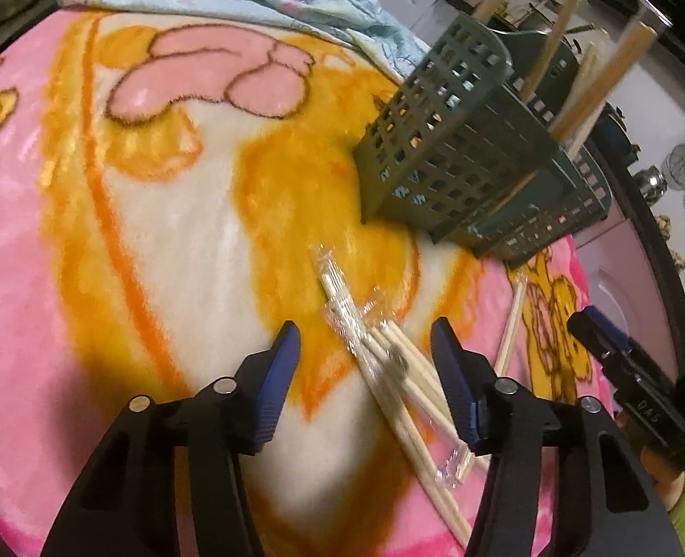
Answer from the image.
3D distance between the point at (532, 373) and the point at (290, 475): 206 millimetres
3D distance between the point at (335, 5) and the point at (522, 202): 297 millimetres
3D distance between the point at (359, 182) and the point at (542, 318): 225 millimetres
